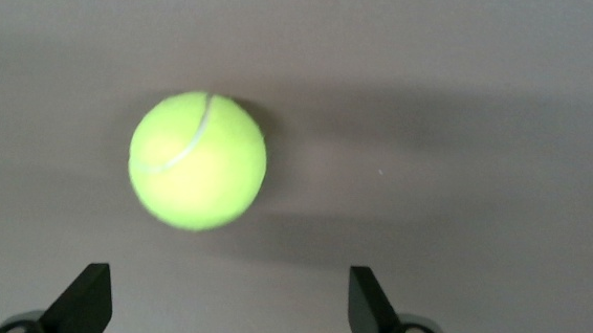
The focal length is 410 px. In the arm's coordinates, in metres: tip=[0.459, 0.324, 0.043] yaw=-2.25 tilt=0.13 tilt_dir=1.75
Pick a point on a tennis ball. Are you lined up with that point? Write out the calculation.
Tennis ball: at (198, 154)
Where the gripper would land: (248, 213)
Error right in the image ~ -0.011 m
Error up in the image ~ 0.052 m
Image right, in the arm's axes = (cos(yaw), sin(yaw)) = (cos(-2.25), sin(-2.25)) = (-0.628, -0.778)
Image up, in the arm's axes = (-sin(yaw), cos(yaw)) = (0.778, -0.628)
Move = error right * image right + error up * image up = -0.011 * (-0.628, -0.778) + 0.052 * (0.778, -0.628) = (0.047, -0.024) m
Target = tip + move = (0.459, 0.324) + (0.047, -0.024) = (0.506, 0.300) m
Length of the move = sqrt(0.047**2 + (-0.024)**2) = 0.053 m
Lined up (within 0.02 m)? 0.053 >= 0.02, so no
